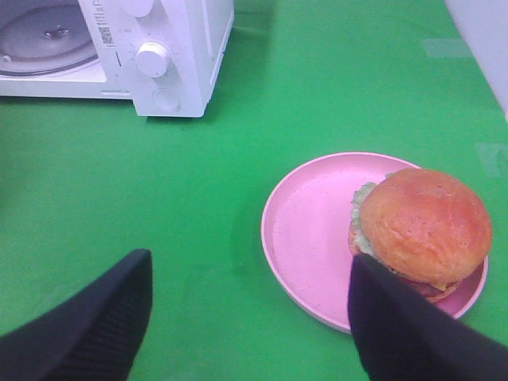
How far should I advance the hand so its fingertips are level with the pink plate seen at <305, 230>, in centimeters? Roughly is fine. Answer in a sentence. Depth-wise, along the approach, the pink plate seen at <305, 230> lies in front of the fingers by 26 centimeters.
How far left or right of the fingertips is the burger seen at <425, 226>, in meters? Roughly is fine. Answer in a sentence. The side-to-side move that centers the gripper on the burger seen at <425, 226> is 0.13 meters right.
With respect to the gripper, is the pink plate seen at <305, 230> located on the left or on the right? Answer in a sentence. Measured against the claw, the pink plate seen at <305, 230> lies right.
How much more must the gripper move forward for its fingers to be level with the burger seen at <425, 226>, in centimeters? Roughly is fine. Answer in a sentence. The axial distance from the jaws to the burger seen at <425, 226> is 17 centimeters.
